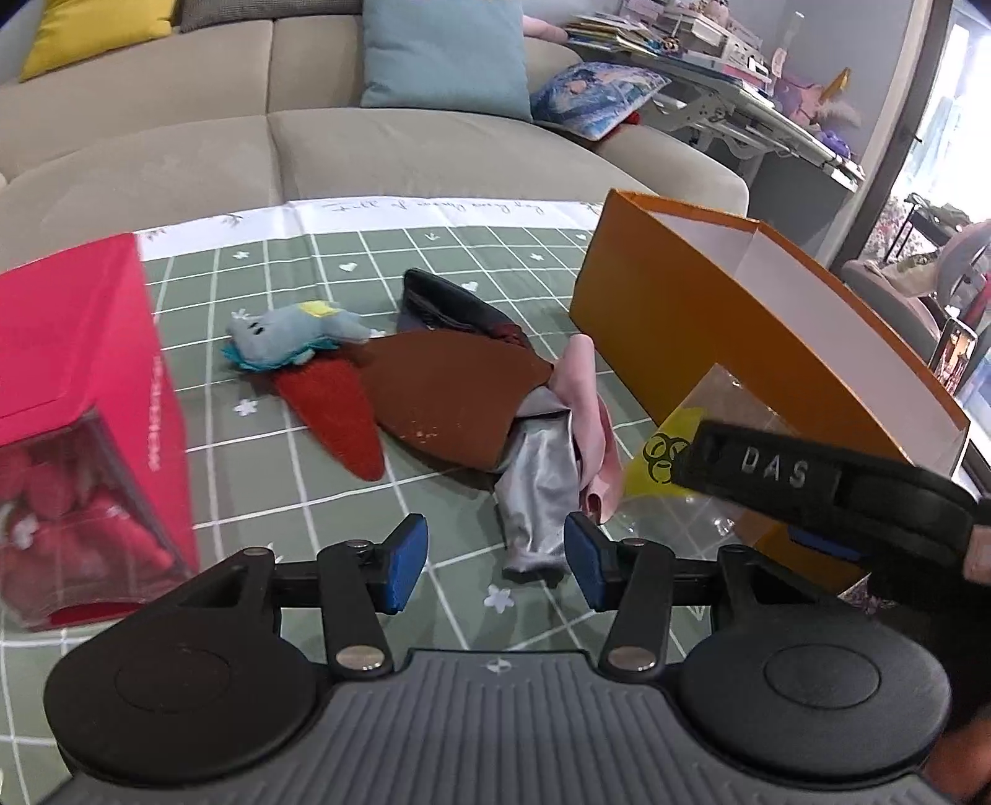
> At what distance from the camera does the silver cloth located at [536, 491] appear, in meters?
roughly 0.210 m
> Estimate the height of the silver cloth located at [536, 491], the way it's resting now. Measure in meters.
roughly 0.042 m
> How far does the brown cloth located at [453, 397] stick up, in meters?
roughly 0.040 m
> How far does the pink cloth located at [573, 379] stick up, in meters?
roughly 0.065 m
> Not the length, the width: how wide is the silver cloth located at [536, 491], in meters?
roughly 0.038 m
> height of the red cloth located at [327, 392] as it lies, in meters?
roughly 0.019 m
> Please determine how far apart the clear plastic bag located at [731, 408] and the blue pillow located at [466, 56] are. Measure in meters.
roughly 1.108 m
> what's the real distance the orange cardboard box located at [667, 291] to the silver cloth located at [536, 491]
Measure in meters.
roughly 0.157 m
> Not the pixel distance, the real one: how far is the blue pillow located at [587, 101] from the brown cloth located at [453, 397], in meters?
roughly 1.061 m
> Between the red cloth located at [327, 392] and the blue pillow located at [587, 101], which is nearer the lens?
the red cloth
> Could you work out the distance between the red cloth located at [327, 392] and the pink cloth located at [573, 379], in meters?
roughly 0.134 m
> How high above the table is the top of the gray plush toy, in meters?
roughly 0.036 m
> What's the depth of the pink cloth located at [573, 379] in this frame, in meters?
roughly 0.228 m
